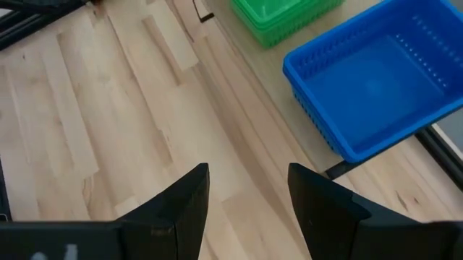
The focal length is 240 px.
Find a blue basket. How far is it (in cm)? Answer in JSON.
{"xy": [375, 74], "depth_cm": 26.0}
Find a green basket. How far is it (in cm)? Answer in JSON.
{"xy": [272, 24], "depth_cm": 25.0}
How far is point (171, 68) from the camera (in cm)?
49.6
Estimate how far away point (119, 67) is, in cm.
51.6
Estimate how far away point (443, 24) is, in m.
0.219
